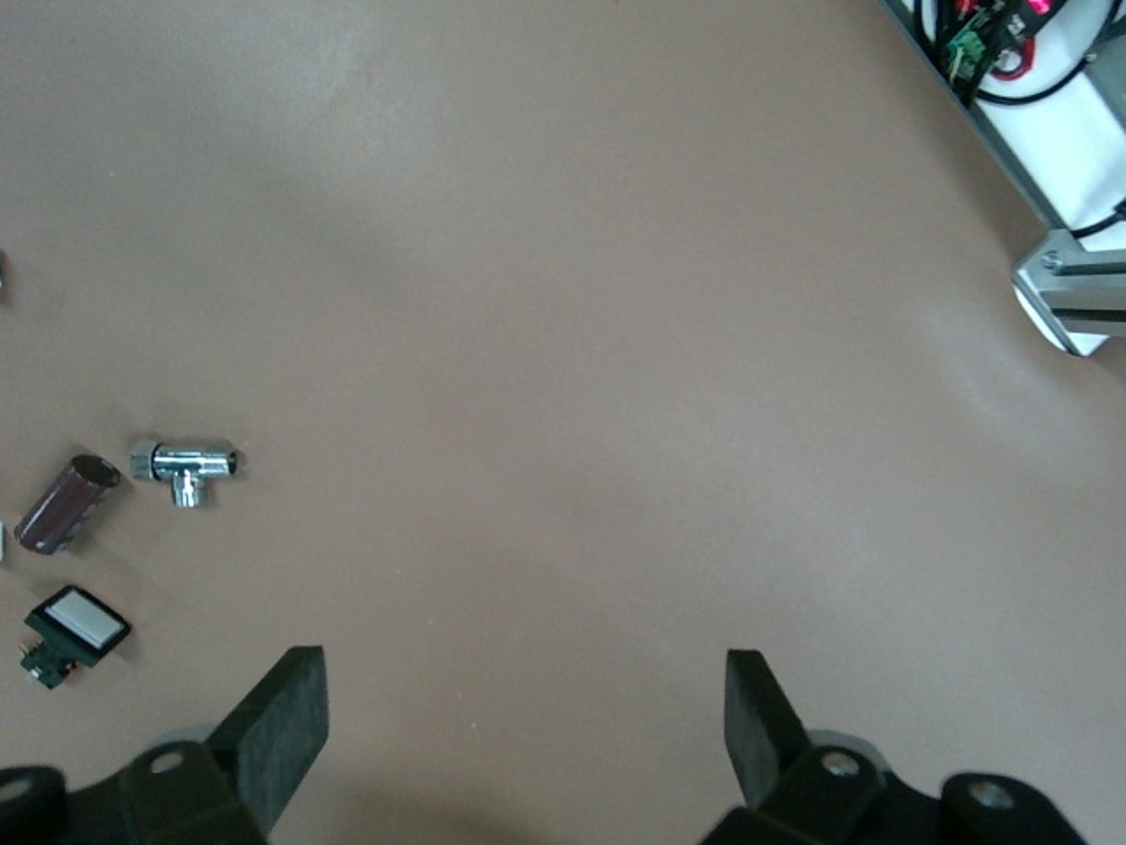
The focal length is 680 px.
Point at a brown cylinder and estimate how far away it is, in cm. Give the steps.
Position in the image: (71, 502)
Endpoints: (29, 548), (105, 460)
Size in pixels = √((105 − 29)² + (548 − 460)²) = 116 px
Actual size ≈ 6.8 cm
Depth = focal length × actual size ÷ size in pixels = 680 × 6.8 ÷ 116 = 39.9 cm
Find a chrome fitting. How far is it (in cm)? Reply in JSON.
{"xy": [185, 465], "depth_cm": 42.2}
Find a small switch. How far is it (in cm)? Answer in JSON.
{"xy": [76, 624], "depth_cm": 43.1}
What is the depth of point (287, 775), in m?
0.130
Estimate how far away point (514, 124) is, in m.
0.415
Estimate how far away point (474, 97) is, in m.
0.410
